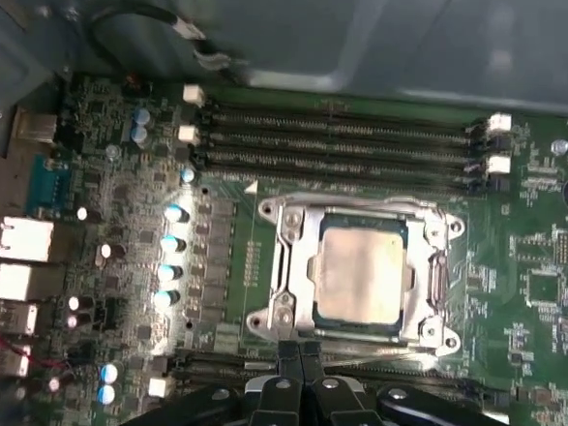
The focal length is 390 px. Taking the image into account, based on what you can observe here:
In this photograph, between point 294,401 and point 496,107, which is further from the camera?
point 496,107

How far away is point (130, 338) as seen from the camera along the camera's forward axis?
183mm

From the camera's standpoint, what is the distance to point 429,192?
0.636 ft

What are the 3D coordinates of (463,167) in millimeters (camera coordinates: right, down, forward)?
(89, -23, 194)

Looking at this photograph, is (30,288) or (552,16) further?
(30,288)

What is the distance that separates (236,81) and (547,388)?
21.4 centimetres

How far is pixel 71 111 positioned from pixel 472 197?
0.685 feet

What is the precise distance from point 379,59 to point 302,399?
138 millimetres

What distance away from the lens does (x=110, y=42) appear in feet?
0.540

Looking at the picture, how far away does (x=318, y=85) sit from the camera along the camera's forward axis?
7.80 inches

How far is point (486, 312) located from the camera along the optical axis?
189mm

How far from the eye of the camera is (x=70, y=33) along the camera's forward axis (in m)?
0.153

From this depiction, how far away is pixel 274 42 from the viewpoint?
0.545 feet

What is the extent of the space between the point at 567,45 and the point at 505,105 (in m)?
0.050

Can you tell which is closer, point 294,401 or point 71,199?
point 294,401

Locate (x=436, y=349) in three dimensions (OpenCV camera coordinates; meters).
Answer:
(0.073, 0.065, 0.184)

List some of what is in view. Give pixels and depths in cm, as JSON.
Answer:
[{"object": "pale silvery-tan cpu", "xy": [359, 269], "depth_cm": 18.2}, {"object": "thin lever", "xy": [436, 273], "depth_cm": 18.4}, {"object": "grey metal cpu cover", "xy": [300, 273], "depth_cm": 18.3}]

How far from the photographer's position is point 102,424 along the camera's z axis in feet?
0.585
